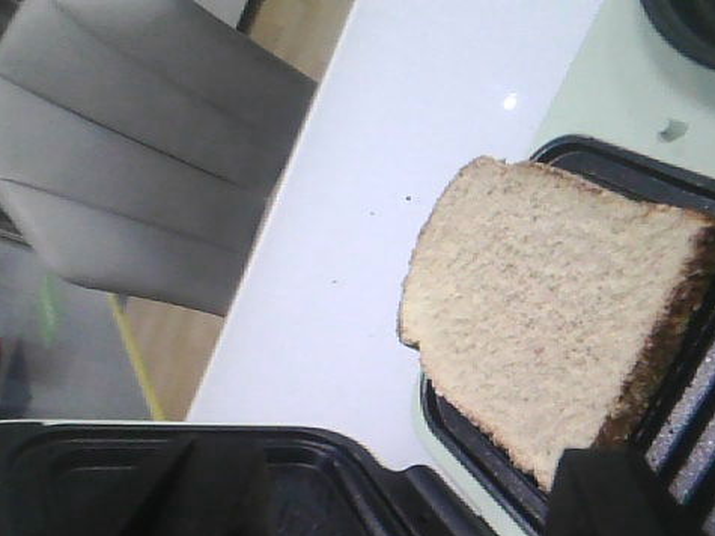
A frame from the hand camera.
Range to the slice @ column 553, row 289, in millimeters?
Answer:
278 millimeters
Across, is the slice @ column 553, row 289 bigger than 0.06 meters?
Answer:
yes
